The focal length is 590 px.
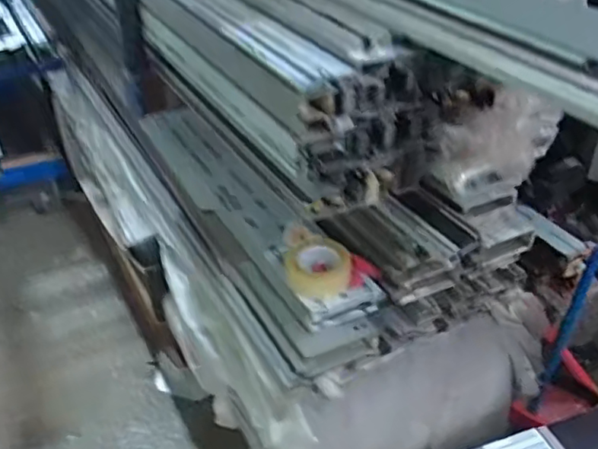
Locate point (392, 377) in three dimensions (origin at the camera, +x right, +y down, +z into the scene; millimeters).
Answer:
(195, 321, 1208)

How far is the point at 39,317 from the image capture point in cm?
220.3

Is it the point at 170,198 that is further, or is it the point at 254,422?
the point at 170,198

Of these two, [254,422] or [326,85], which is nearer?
[326,85]

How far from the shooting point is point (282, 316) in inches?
43.77

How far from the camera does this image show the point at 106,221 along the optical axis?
85.56 inches

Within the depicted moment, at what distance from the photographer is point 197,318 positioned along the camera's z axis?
4.726 feet

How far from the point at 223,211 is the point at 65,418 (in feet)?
3.312

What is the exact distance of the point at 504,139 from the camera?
0.937m

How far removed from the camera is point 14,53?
7.867ft

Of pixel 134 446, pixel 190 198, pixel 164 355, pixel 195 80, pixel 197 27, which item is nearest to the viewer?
pixel 197 27

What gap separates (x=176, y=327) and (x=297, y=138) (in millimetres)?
975

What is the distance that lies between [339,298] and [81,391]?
1.269 m

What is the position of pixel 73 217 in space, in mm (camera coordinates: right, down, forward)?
(-1021, -29, 2718)

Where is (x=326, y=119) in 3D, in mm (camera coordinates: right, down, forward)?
(37, -140, 805)

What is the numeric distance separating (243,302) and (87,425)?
3.178ft

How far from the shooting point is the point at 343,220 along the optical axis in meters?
1.216

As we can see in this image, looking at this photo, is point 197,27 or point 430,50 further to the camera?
point 197,27

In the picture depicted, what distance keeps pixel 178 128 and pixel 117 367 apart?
0.925m

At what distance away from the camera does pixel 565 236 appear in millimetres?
1630

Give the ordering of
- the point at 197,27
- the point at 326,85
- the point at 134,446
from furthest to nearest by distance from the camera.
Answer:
the point at 134,446 > the point at 197,27 > the point at 326,85

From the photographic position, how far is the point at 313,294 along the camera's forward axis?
1064mm

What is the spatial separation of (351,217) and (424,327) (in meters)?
0.273
